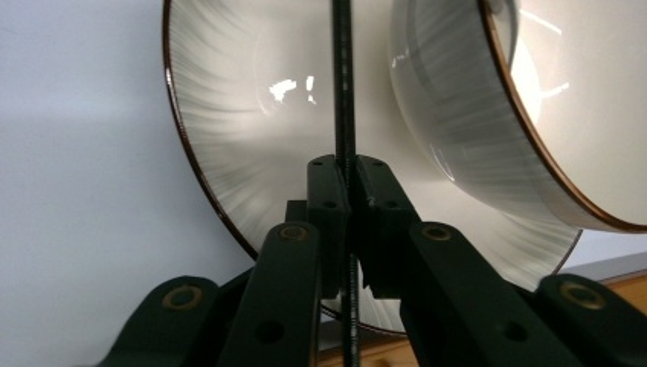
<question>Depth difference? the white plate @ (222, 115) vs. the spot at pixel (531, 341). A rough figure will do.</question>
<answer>60mm</answer>
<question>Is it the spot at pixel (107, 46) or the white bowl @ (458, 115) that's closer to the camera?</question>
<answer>the white bowl @ (458, 115)</answer>
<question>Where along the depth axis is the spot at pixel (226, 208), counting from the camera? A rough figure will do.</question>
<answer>90mm</answer>
